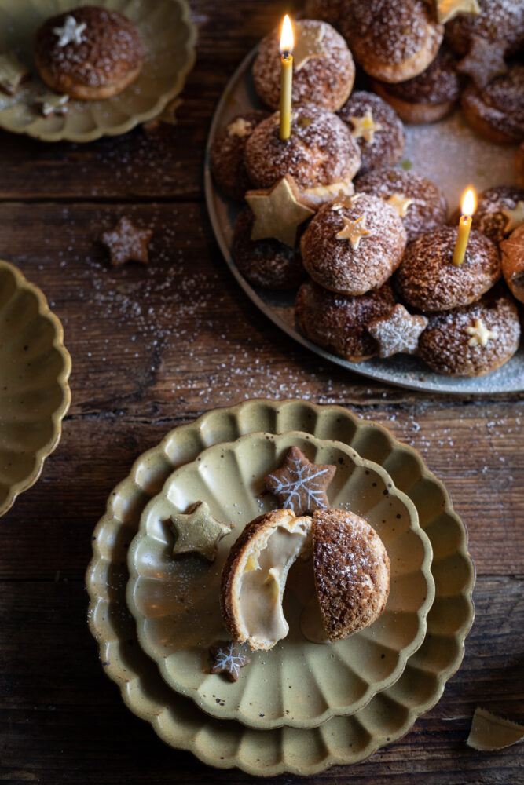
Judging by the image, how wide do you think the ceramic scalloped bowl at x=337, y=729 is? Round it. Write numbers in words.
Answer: twenty-one centimetres
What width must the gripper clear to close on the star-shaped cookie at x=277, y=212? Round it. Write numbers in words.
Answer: four centimetres
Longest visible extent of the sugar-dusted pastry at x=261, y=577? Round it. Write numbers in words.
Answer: seven centimetres
